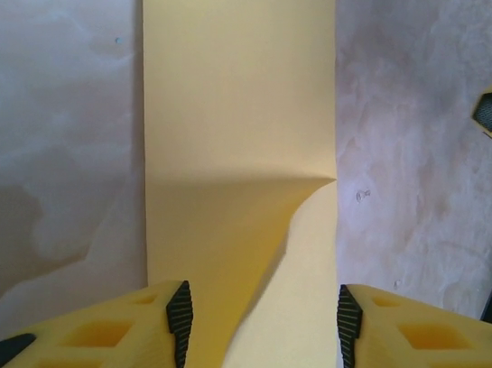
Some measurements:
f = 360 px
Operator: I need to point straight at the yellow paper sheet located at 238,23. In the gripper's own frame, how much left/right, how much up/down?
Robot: It's 1.0cm left and 6.4cm up in the gripper's frame.
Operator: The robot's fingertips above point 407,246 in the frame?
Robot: No.
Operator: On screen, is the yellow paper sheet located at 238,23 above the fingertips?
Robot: Yes.
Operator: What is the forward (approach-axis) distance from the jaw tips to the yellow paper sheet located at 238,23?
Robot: Close to 6.9cm.
